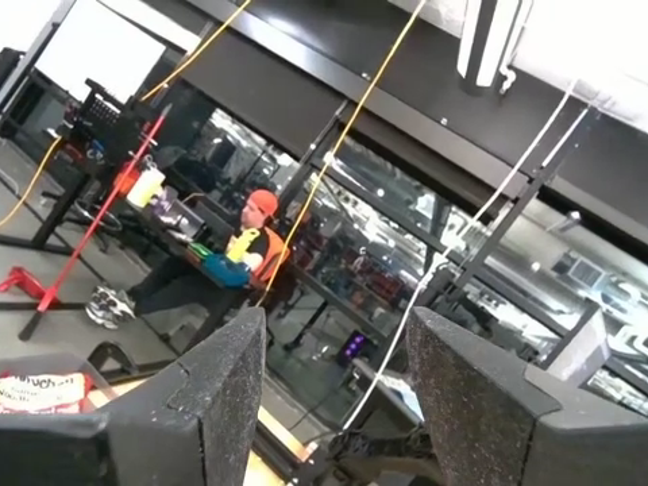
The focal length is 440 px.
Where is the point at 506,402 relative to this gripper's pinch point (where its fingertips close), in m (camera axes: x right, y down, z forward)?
(0.024, 0.003, -0.045)

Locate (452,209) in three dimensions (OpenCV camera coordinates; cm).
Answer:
(96.0, -24.8, 335.6)

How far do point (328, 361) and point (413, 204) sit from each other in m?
1.388

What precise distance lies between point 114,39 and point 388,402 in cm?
363.5

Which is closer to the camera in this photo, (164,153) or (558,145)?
(558,145)

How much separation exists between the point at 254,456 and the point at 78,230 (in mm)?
3217

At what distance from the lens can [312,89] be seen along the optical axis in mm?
3385

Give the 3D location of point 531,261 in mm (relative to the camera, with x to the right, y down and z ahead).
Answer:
(1528, 136, 3338)

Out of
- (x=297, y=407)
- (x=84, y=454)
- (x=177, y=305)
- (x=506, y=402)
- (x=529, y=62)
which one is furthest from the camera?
(x=297, y=407)

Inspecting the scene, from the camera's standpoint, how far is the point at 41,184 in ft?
11.339

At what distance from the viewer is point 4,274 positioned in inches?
89.43

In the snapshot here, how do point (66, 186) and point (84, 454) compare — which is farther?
point (66, 186)

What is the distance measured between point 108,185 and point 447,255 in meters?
2.357

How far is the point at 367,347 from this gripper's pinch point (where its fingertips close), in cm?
341.0

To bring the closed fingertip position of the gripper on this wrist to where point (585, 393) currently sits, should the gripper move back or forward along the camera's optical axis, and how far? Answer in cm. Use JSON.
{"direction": "back", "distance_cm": 4.3}

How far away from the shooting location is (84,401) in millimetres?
487

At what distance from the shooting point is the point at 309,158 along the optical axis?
3416 mm

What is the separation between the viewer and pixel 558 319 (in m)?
3.277

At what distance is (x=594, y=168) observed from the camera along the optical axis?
295.6cm

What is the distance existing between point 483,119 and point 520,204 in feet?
2.114

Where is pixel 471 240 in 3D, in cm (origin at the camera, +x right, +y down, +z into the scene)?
(108.7, -1.4, 331.8)

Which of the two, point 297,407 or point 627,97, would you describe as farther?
point 297,407

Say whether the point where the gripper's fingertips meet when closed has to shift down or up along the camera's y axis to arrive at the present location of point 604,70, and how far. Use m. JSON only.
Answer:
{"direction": "up", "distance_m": 1.031}

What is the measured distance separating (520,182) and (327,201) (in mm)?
1383

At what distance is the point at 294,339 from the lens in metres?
3.491

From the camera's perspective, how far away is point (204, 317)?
9.333 ft

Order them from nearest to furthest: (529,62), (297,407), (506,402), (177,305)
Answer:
1. (506,402)
2. (177,305)
3. (529,62)
4. (297,407)
